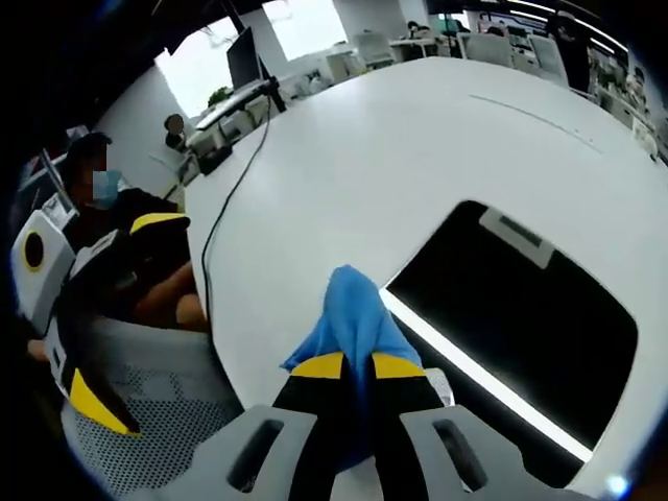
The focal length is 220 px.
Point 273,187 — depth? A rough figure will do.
27 cm
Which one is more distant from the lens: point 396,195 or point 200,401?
Point 396,195
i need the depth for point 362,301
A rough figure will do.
12 cm
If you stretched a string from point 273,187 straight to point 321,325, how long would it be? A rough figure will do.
22 cm
